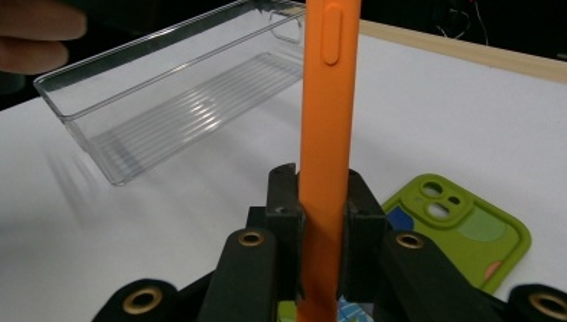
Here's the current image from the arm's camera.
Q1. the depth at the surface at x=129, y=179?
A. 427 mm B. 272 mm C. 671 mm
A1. B. 272 mm

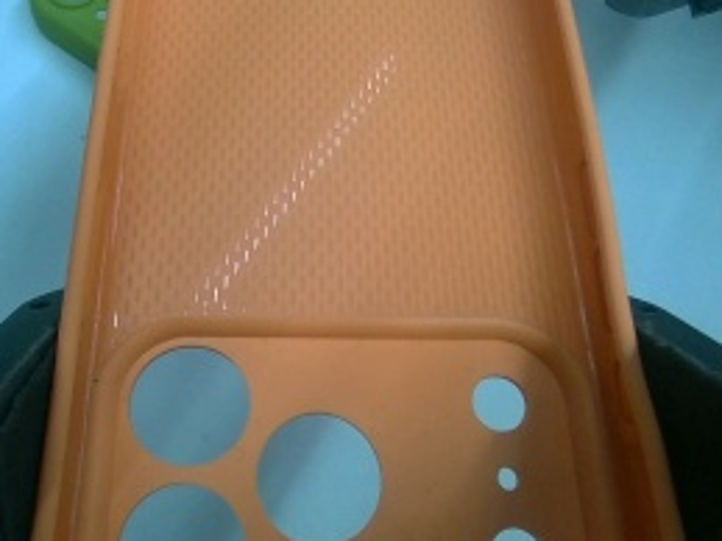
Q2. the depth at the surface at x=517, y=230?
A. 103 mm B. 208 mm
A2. A. 103 mm

